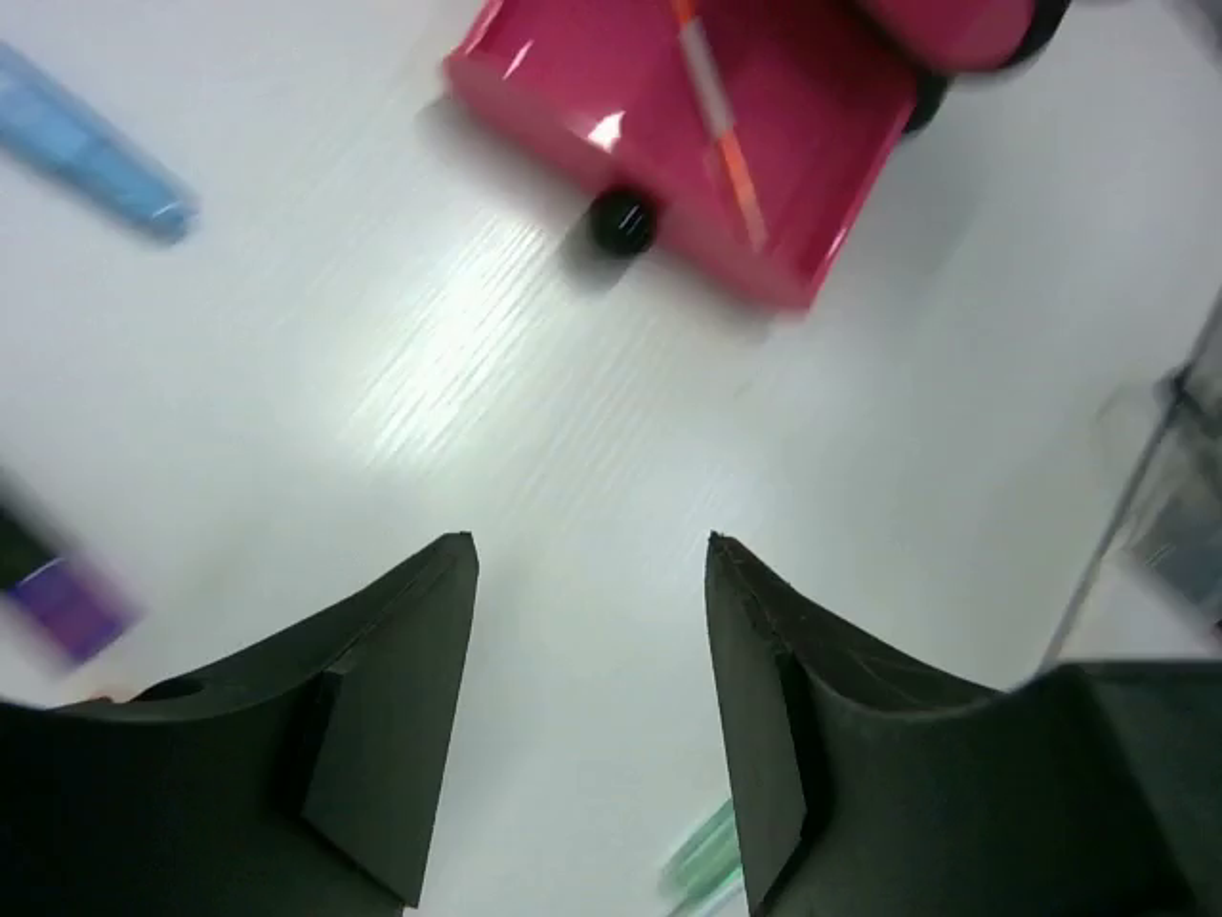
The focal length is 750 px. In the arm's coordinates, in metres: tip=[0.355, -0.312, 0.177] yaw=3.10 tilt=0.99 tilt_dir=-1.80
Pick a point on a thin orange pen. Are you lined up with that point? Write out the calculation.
Thin orange pen: pixel (701, 67)
Going straight down, the gripper lands at: (489, 543)
Offset right in the picture ~ 0.090 m
Offset up in the picture ~ 0.213 m
Picture right, in the arm's axes = (cos(yaw), sin(yaw)) = (cos(3.10), sin(3.10)) = (-0.999, 0.042)
Picture up, in the arm's axes = (-sin(yaw), cos(yaw)) = (-0.042, -0.999)
Move = offset right * picture right + offset up * picture up = 0.090 * (-0.999, 0.042) + 0.213 * (-0.042, -0.999) = (-0.099, -0.209) m
New position = tip + move = (0.355, -0.312) + (-0.099, -0.209) = (0.256, -0.521) m
Length of the move = sqrt((-0.099)**2 + (-0.209)**2) = 0.231 m
Lined up (within 0.02 m)? 0.231 >= 0.02, so no
